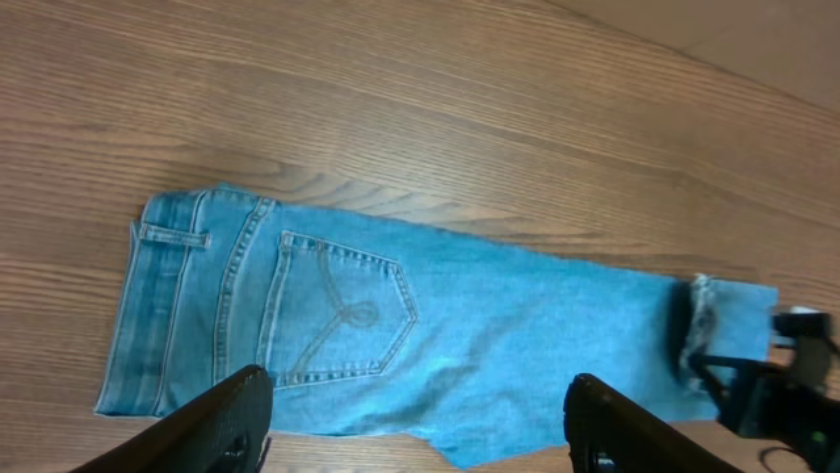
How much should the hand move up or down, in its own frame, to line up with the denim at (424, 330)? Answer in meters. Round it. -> down 0.21m
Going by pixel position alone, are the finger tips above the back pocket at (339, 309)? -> no
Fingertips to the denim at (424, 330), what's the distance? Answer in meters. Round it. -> 0.36m
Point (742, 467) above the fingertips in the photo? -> no
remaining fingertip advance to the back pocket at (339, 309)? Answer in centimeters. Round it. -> 28cm
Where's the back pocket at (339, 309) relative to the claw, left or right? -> left
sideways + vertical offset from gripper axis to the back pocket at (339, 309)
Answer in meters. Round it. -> left 0.08m; down 0.18m
